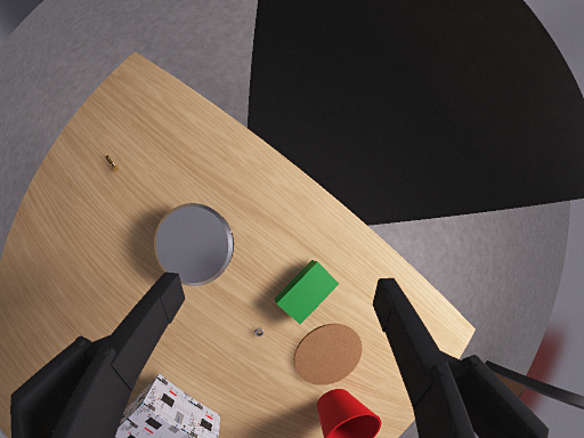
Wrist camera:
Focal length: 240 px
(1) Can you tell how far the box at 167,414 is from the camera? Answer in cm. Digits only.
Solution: 17.2
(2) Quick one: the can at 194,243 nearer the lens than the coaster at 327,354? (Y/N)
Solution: Y
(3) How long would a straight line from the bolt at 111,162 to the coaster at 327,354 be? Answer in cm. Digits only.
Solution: 37.0
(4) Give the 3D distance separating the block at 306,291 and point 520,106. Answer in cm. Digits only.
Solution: 46.6
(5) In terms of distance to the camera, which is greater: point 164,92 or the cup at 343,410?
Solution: point 164,92
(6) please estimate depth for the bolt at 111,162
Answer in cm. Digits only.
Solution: 23.2
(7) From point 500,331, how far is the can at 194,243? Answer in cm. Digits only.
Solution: 287.6
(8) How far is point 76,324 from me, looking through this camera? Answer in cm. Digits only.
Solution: 20.7
